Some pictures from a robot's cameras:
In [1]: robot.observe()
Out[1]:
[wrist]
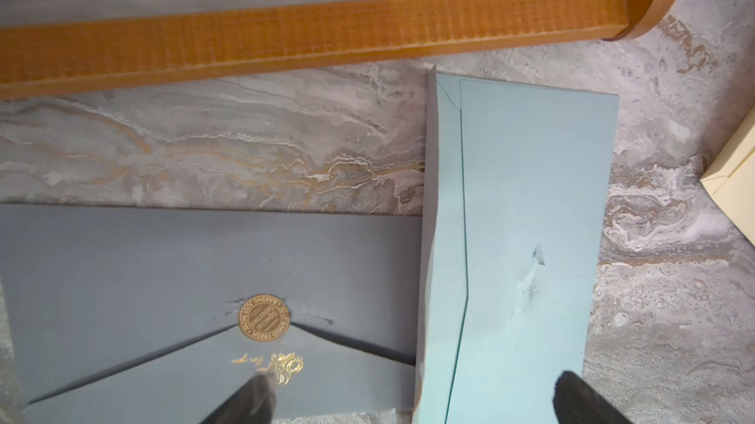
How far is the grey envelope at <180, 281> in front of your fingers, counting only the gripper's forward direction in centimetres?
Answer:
About 5.5 cm.
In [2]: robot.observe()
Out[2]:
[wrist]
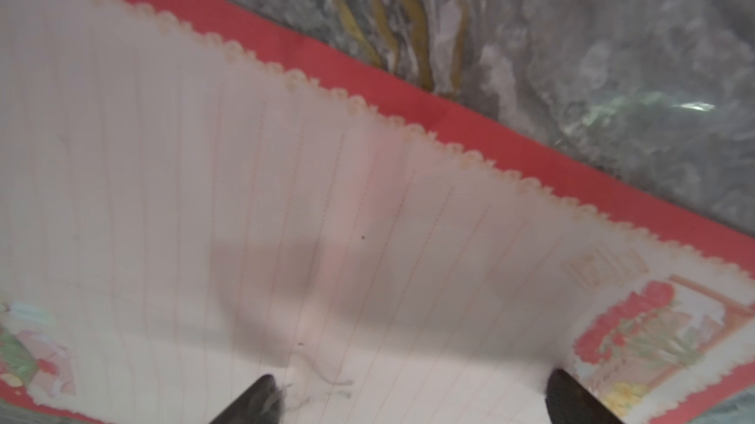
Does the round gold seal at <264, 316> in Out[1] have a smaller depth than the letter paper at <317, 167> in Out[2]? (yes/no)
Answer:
No.
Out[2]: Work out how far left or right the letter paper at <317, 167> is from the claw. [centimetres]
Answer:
Left by 2.3 cm.
